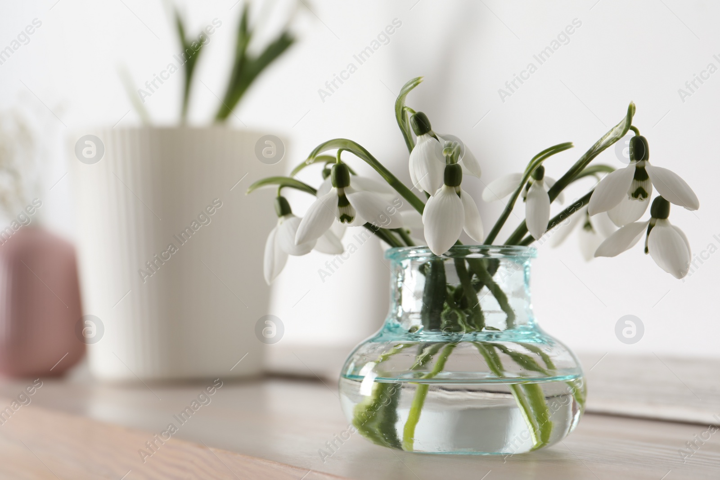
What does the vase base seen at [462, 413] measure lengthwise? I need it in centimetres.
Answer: 7.2
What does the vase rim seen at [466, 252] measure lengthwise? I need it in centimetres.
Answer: 4.8
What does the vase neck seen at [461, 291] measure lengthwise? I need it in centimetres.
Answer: 4.4
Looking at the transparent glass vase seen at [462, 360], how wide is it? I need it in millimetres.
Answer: 70
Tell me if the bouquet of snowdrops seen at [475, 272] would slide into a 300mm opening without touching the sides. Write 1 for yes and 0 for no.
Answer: 1
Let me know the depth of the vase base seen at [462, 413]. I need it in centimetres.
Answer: 28.6
